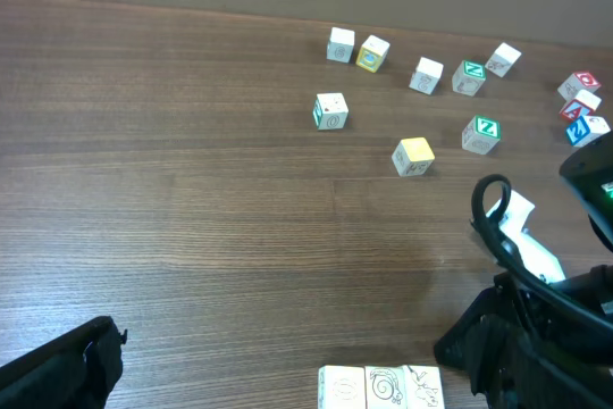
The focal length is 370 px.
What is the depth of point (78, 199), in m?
0.342
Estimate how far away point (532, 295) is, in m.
0.238
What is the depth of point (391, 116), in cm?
45.7
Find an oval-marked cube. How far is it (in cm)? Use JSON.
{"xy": [481, 132], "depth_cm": 42.3}
